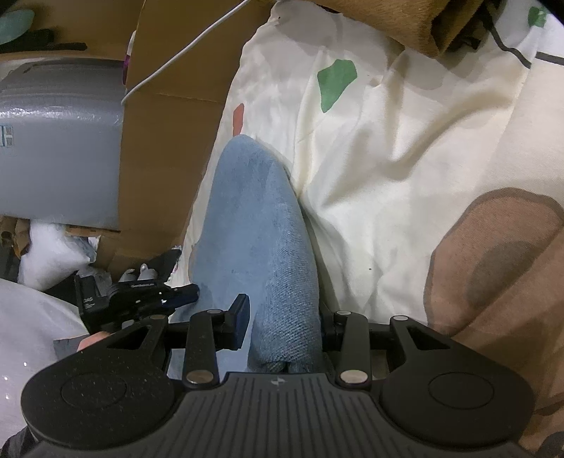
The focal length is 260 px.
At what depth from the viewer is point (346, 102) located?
0.15 metres

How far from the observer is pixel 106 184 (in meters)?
0.63

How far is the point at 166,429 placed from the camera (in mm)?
38

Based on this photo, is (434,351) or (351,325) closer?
(434,351)

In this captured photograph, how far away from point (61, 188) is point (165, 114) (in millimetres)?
453

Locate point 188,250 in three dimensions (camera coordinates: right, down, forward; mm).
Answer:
(-208, 23, 572)

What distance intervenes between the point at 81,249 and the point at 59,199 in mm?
188

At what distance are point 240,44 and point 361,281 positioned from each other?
0.44 metres

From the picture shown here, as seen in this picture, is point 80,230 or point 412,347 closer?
point 412,347

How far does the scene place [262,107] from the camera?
0.958ft

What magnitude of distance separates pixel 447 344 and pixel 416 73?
123mm

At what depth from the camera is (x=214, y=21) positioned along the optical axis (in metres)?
0.31

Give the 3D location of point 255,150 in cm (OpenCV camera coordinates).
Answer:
(-2.4, -8.3, 23.6)

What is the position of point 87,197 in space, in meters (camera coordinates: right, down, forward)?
(-0.587, -0.130, 0.638)

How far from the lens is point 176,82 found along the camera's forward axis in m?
0.40

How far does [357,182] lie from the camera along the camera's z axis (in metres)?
0.14

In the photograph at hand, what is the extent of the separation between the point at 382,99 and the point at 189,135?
50.1 centimetres

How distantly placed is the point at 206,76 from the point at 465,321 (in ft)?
1.67

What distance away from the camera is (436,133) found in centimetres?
9.7

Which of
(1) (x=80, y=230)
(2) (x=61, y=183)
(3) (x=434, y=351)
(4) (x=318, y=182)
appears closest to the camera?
(3) (x=434, y=351)

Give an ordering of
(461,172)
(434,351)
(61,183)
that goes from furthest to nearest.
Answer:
(61,183)
(461,172)
(434,351)

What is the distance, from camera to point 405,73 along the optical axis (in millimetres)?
107
